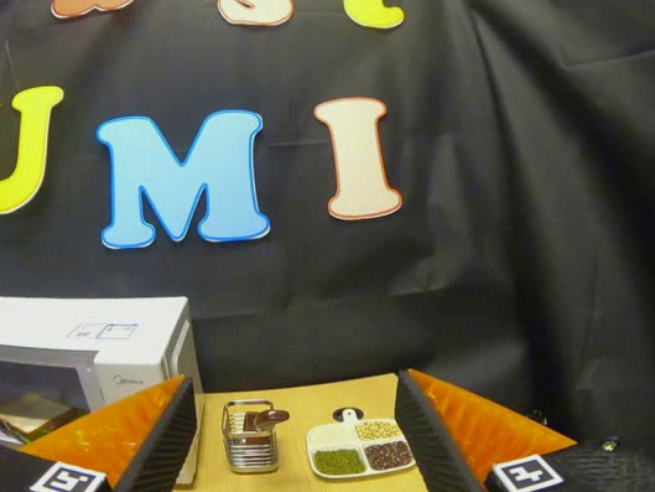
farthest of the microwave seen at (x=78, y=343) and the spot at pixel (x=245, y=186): spot at pixel (x=245, y=186)
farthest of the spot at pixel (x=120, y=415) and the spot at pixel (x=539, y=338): spot at pixel (x=539, y=338)
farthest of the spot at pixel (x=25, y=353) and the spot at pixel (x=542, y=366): spot at pixel (x=542, y=366)
